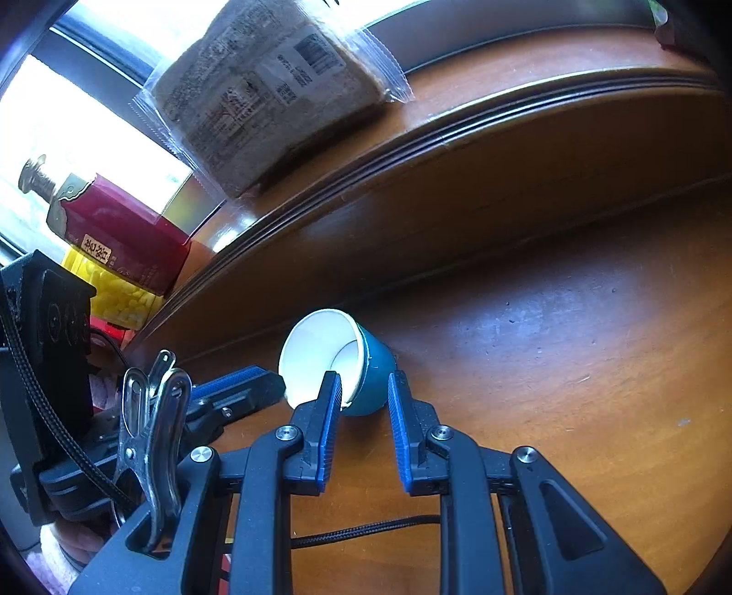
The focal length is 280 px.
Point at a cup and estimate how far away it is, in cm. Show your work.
Pixel: (326, 342)
Edge pixels: (280, 354), (395, 369)
Size in the image = √((395 - 280)² + (369 - 354)²) = 116 px
Actual size ≈ 7.2 cm
Distance = focal length × actual size / size in the image = 280 × 7.2 / 116 = 17.4 cm
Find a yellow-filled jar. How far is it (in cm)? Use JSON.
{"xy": [138, 306], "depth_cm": 27.8}
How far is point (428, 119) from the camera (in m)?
0.105
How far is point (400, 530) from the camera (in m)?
0.127
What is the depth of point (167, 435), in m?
0.060
